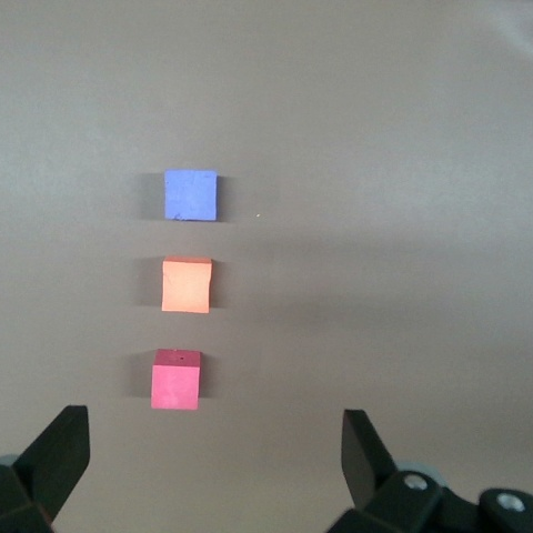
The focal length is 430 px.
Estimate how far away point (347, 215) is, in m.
0.598
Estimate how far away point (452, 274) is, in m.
0.628
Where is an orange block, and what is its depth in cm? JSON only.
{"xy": [187, 274], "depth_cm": 53.1}
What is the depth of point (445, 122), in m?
0.592
